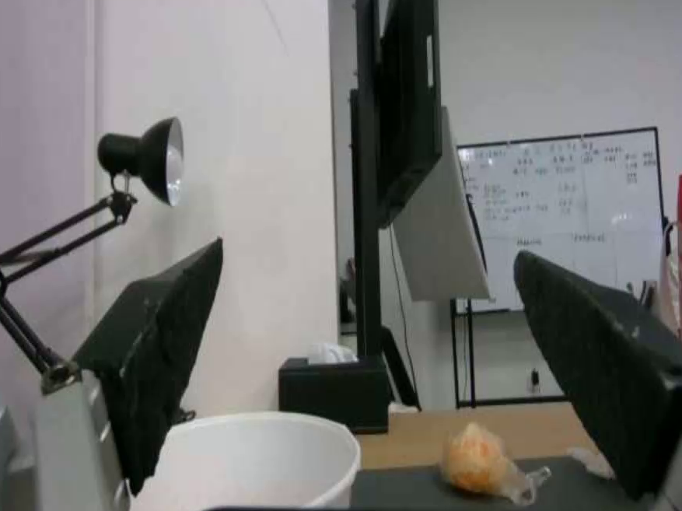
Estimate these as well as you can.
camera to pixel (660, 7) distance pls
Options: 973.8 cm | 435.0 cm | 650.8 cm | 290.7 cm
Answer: 290.7 cm
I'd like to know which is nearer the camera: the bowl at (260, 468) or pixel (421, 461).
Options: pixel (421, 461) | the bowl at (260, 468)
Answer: the bowl at (260, 468)
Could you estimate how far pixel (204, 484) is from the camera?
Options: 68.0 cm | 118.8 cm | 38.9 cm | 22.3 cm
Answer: 38.9 cm
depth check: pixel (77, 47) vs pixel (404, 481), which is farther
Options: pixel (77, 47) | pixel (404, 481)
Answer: pixel (77, 47)
